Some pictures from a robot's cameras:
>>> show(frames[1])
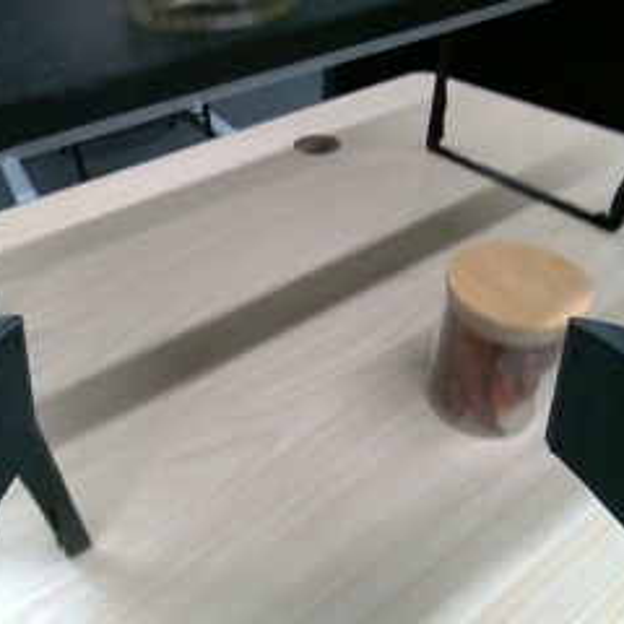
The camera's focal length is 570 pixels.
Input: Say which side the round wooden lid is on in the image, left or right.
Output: right
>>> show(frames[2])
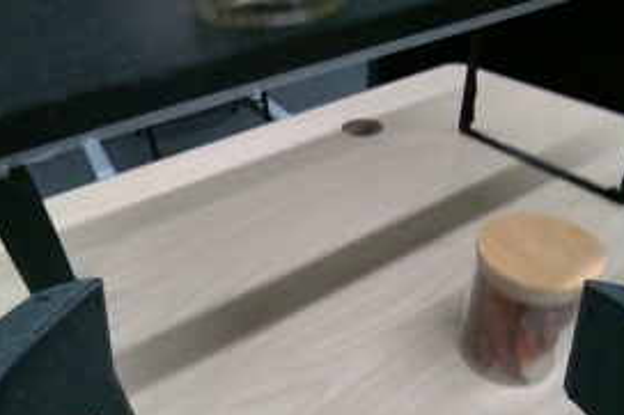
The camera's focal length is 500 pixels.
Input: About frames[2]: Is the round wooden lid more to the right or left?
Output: right
